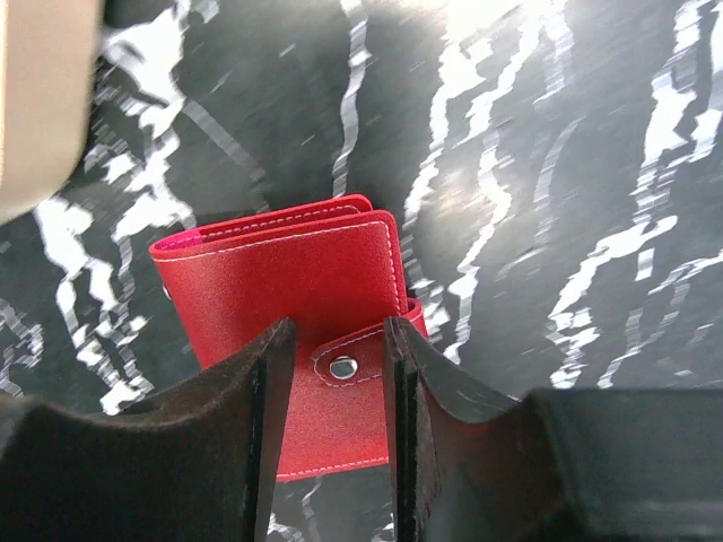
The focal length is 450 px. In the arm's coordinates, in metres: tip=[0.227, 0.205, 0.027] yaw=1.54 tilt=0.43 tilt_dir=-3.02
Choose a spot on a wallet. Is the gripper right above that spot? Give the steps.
Wallet: at (314, 264)
Where the gripper would land: (338, 325)
Offset right in the picture ≈ -0.007 m
Offset up in the picture ≈ 0.023 m
Picture right, in the arm's axes = (cos(yaw), sin(yaw)) = (cos(1.54), sin(1.54)) = (0.031, 1.000)
Picture up, in the arm's axes = (-sin(yaw), cos(yaw)) = (-1.000, 0.031)
Move = offset right × picture right + offset up × picture up = -0.007 × (0.031, 1.000) + 0.023 × (-1.000, 0.031) = (-0.023, -0.006) m
New position = tip + move = (0.227, 0.205) + (-0.023, -0.006) = (0.204, 0.199) m
Distance to move = √((-0.023)² + (-0.006)²) = 0.024 m
Lined up (within 0.02 m)? 0.024 ≥ 0.02, so no
